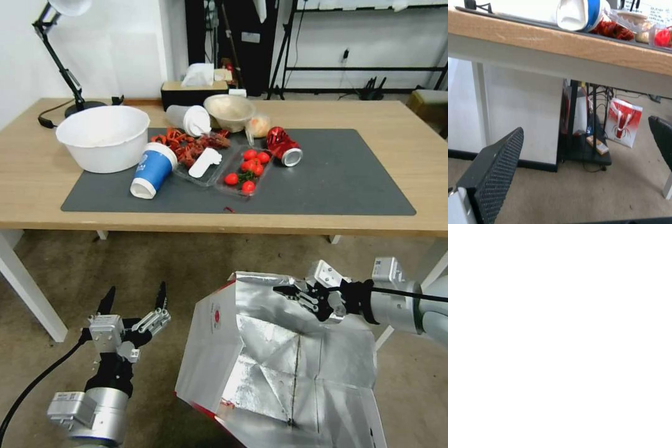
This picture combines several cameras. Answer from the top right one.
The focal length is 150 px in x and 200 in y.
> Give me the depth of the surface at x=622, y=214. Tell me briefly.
0.844m.
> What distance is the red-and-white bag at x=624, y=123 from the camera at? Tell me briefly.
About 1.341m from the camera.
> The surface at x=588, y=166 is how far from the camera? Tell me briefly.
Depth: 1.124m.
